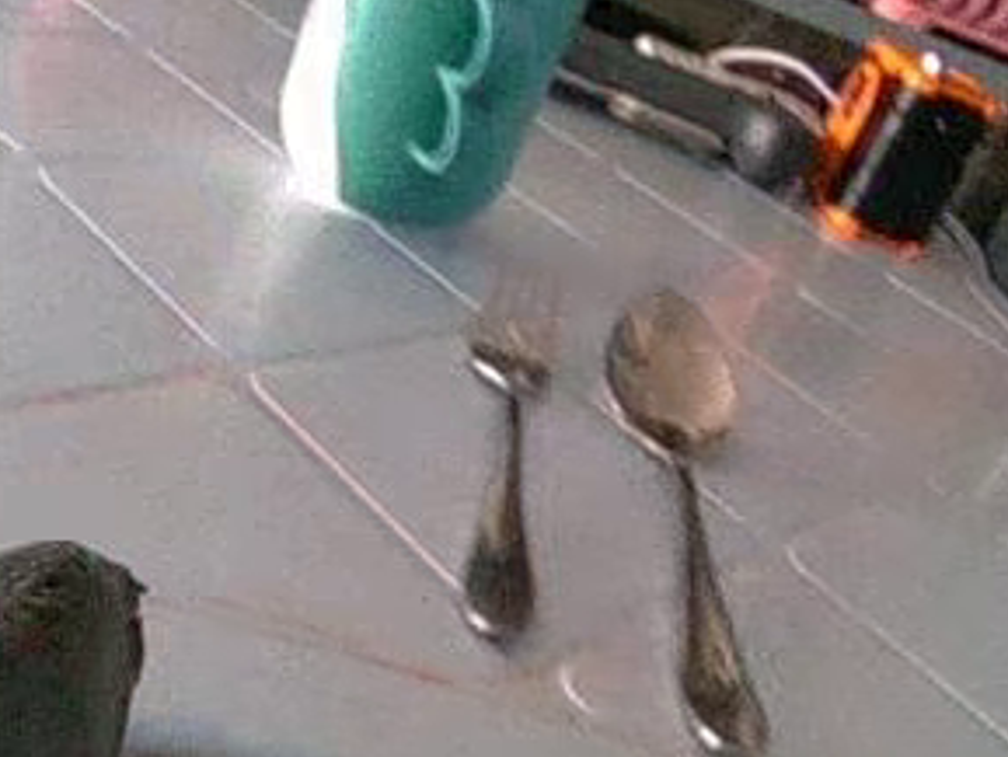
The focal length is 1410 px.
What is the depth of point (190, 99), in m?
0.491
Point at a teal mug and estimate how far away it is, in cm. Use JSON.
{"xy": [441, 54], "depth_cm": 41.2}
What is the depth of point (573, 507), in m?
0.328
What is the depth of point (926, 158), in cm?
71.2
